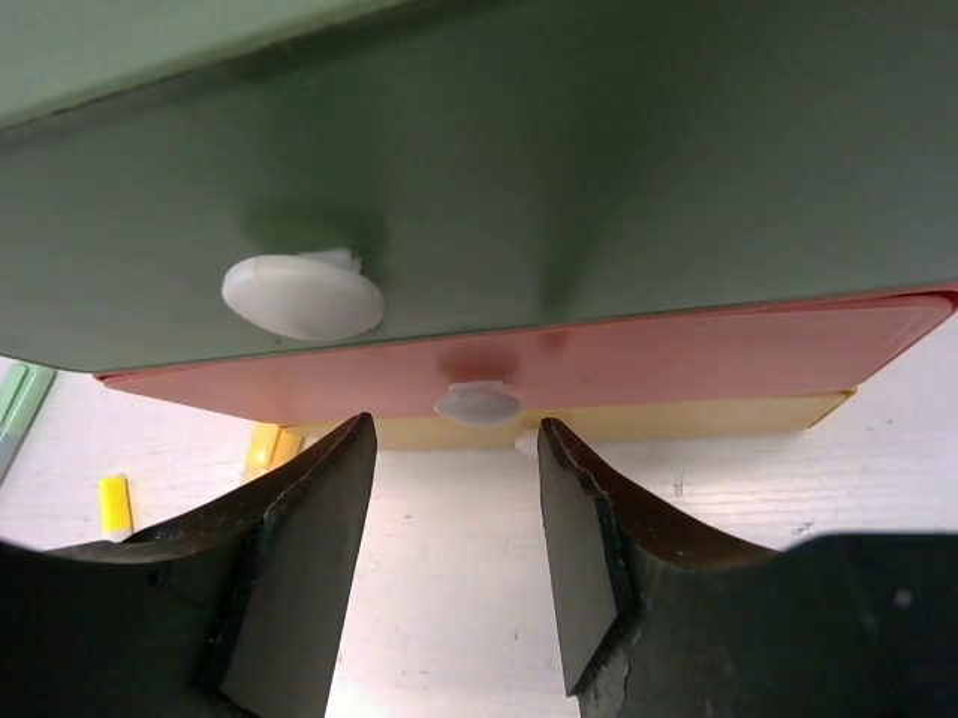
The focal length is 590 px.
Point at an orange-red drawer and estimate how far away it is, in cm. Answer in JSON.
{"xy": [783, 350], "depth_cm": 11.5}
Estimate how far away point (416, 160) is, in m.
0.059
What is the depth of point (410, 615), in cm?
25.4
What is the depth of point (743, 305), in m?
0.094
